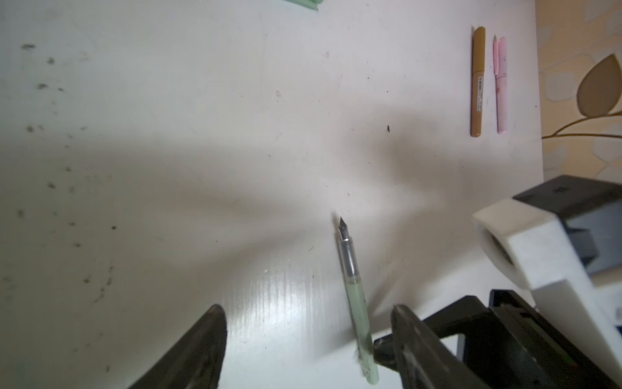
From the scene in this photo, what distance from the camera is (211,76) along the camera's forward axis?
117 millimetres

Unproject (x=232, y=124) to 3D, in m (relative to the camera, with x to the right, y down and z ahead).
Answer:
(-0.044, -0.036, 0.122)

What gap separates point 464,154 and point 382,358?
0.797 feet

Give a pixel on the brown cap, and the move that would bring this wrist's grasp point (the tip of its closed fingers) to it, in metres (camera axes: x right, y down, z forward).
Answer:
[479, 50], offset (0.225, -0.228, 0.193)

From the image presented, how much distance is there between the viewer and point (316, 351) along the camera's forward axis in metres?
0.148

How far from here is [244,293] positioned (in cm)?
12.3

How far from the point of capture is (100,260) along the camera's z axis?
0.301 ft

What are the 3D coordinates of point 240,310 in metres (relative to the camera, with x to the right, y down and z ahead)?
(-0.039, 0.061, 0.122)

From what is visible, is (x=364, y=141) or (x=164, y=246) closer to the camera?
(x=164, y=246)

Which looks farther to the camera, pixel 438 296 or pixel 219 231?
pixel 438 296

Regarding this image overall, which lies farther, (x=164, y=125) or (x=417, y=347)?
(x=164, y=125)

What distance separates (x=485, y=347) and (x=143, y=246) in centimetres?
20.1

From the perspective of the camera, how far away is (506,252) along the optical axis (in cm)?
9.9

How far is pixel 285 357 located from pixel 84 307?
104mm

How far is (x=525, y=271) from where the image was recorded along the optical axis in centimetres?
9.4

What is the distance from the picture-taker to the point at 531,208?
3.82 inches

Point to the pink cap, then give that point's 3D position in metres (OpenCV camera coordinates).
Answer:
(501, 55), at (0.290, -0.197, 0.330)

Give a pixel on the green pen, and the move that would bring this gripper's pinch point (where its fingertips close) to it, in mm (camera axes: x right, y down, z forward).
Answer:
(353, 289), offset (33, 16, 68)

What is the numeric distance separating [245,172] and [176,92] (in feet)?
0.162

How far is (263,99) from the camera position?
0.132m
